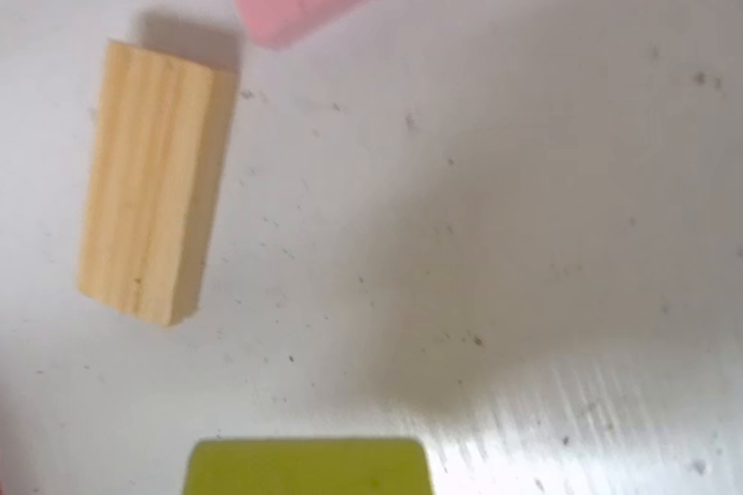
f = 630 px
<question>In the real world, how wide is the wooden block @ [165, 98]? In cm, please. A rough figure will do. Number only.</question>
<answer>3</answer>
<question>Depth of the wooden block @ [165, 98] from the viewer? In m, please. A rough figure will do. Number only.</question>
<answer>0.14</answer>
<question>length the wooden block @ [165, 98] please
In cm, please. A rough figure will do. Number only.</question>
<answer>6</answer>
